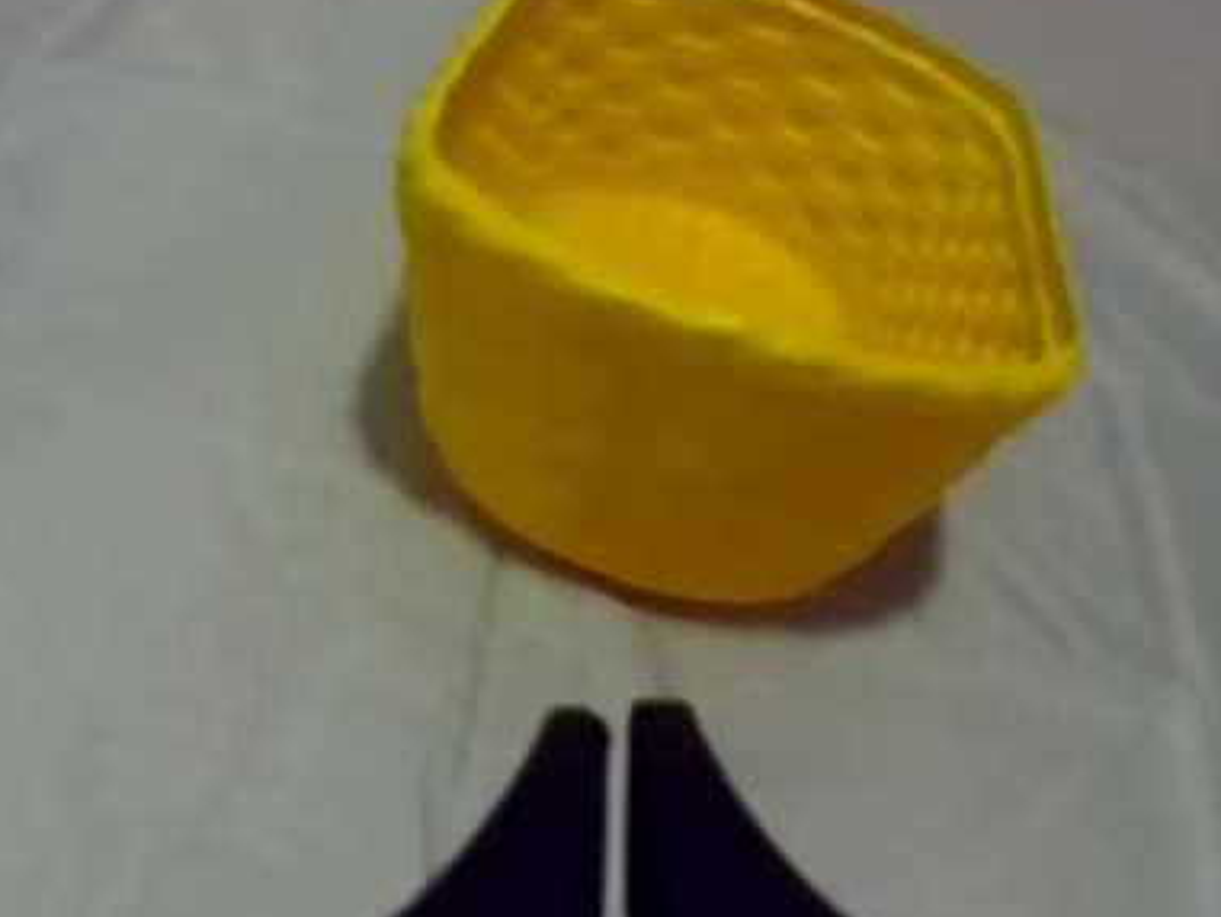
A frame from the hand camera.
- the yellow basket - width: 158 millimeters
